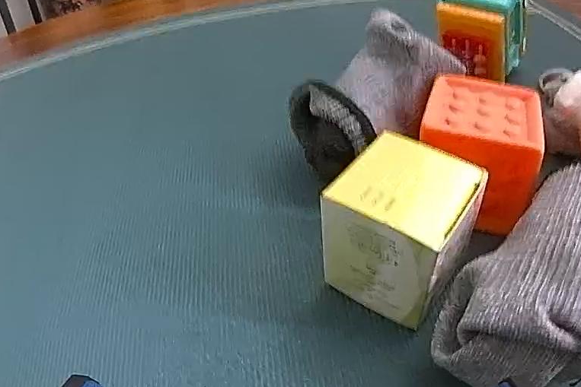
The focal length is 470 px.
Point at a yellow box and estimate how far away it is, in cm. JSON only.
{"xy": [398, 217], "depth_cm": 15.0}
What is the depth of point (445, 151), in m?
0.19
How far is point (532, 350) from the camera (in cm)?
12.8
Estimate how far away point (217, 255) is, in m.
0.22
